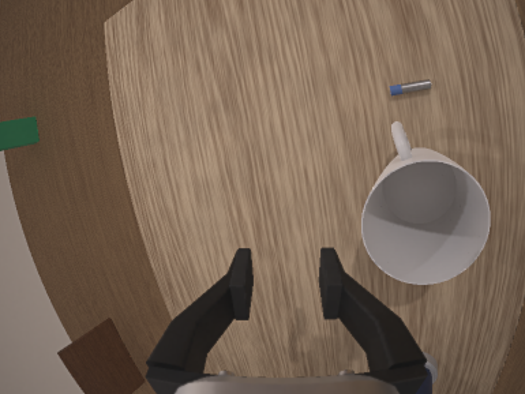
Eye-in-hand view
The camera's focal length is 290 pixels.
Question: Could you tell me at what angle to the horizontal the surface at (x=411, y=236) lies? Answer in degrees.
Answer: 86

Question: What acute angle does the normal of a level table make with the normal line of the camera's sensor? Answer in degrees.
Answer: 32

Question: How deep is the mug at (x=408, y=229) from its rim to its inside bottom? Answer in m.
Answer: 0.111

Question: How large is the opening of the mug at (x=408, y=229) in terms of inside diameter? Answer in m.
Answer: 0.097

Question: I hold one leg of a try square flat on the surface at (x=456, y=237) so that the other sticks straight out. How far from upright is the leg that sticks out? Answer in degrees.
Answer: 86

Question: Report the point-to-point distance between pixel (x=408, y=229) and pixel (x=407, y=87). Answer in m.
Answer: 0.148

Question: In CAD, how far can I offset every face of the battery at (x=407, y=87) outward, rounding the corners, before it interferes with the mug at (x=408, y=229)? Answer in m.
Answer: 0.042

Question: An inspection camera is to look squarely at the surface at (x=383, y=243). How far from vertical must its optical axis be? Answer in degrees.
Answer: 87

